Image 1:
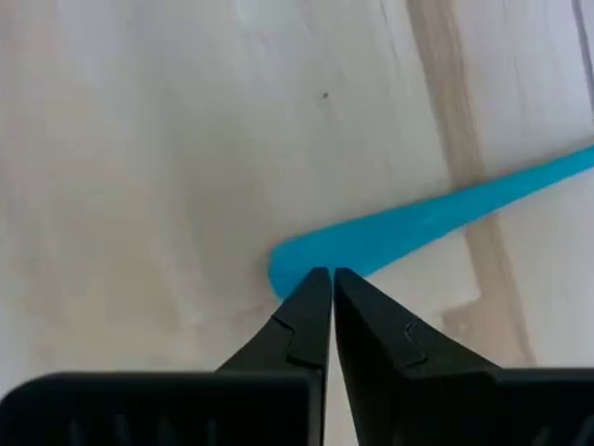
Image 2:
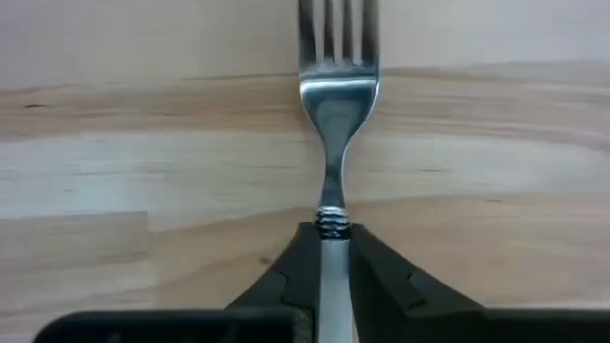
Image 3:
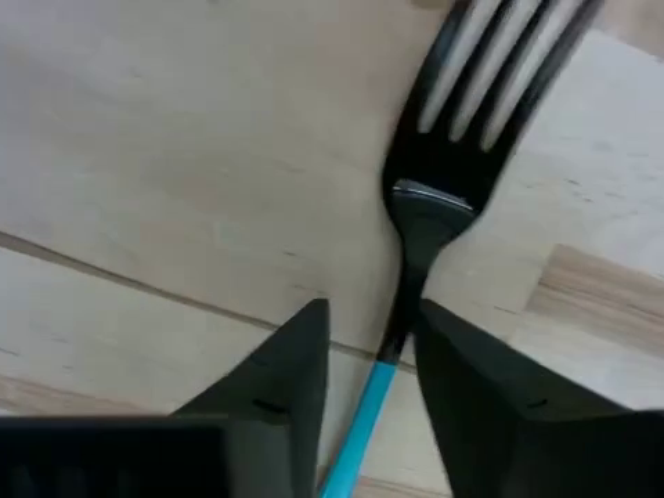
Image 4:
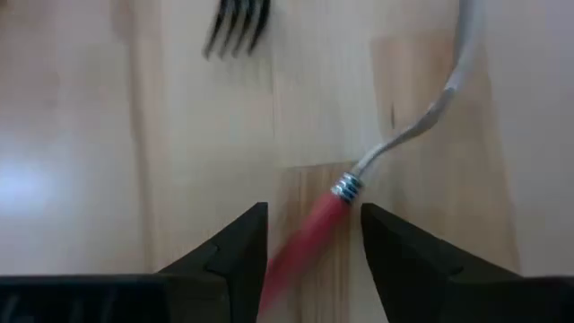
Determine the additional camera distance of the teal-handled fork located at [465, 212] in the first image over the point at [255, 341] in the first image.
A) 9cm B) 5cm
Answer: B
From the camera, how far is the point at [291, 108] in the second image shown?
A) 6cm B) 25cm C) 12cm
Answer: C
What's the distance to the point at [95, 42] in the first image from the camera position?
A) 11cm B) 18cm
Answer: A
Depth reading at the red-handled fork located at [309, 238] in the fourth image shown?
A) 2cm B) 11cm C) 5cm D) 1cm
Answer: B
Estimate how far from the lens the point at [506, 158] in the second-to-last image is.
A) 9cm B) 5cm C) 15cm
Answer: A
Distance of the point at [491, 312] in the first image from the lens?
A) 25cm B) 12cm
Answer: B
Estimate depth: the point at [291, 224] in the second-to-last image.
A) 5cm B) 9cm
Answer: B
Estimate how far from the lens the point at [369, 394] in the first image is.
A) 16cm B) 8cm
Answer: B
